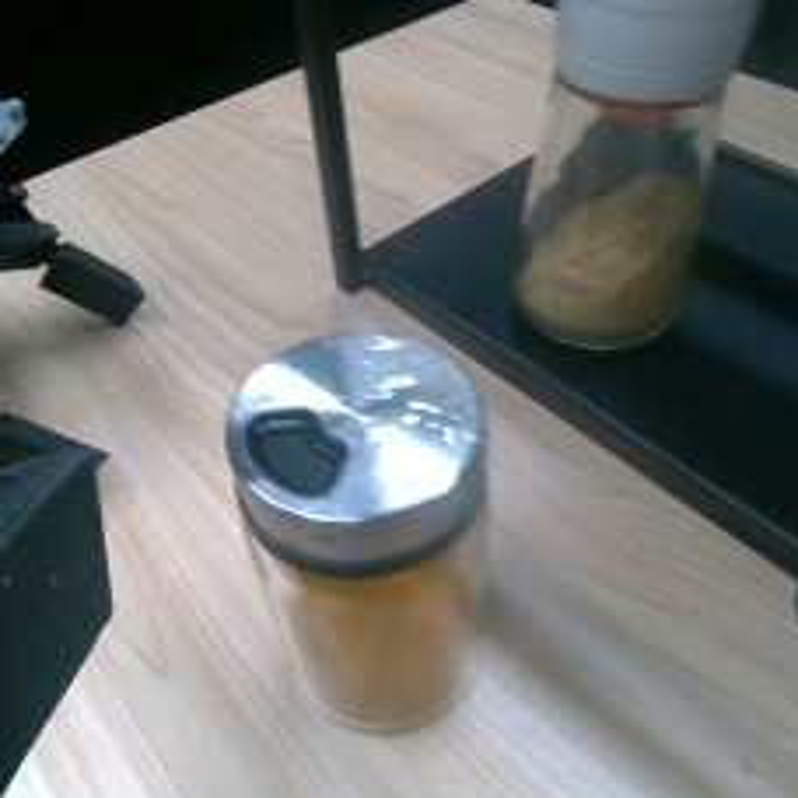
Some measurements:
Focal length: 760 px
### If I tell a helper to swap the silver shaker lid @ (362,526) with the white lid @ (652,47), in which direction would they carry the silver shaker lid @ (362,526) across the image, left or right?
right

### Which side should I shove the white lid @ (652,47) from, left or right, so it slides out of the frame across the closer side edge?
left

